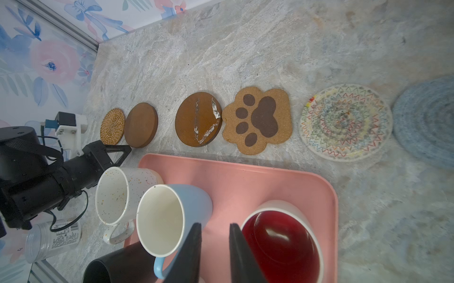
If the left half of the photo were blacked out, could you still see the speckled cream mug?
no

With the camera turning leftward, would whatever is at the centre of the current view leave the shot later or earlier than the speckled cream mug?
earlier

